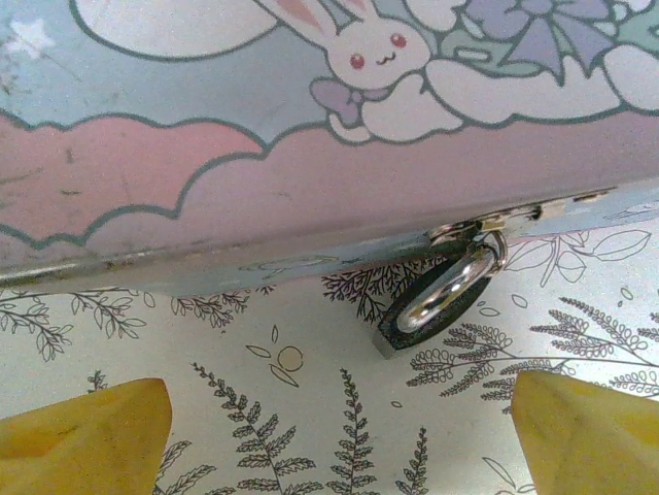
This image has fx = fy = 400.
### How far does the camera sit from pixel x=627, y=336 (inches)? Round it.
Its depth is about 5 in.

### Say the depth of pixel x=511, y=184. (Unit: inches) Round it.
The depth is 2 in.

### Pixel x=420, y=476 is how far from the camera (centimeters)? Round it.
Its depth is about 11 cm.

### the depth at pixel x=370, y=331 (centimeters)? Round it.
Looks like 12 cm.

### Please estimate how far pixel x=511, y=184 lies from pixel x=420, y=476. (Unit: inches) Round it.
Approximately 4 in.

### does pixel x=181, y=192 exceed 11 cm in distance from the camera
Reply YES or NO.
NO

